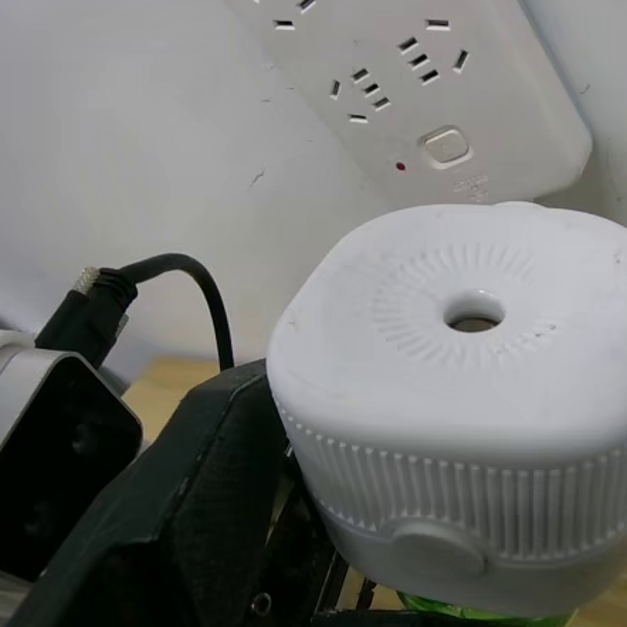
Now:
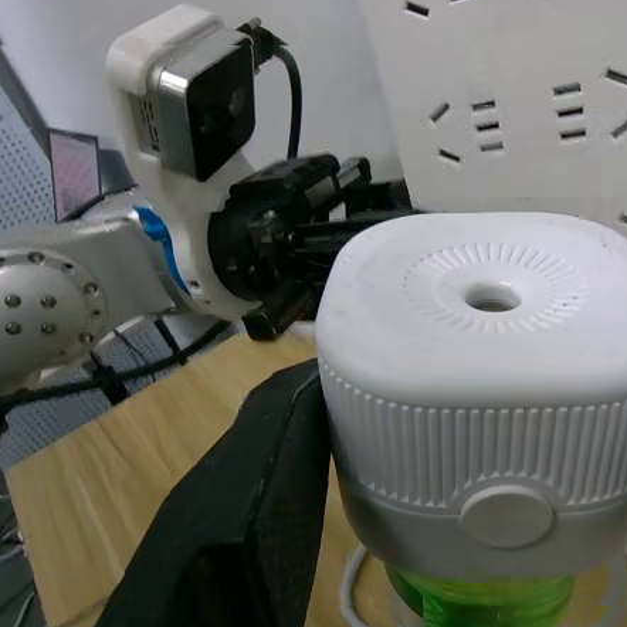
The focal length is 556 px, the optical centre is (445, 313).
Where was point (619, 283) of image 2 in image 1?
moved
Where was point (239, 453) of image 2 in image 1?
on the gripper
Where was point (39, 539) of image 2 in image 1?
out of view
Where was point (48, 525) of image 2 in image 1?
out of view
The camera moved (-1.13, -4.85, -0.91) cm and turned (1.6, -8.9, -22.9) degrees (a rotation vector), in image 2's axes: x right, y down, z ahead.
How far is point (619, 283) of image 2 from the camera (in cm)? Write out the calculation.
In image 1: it moved, so can't triangulate
Depth ≈ 8.8 cm
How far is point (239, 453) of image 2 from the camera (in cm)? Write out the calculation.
In image 1: it moves with the camera, so can't triangulate
Depth ≈ 6.9 cm
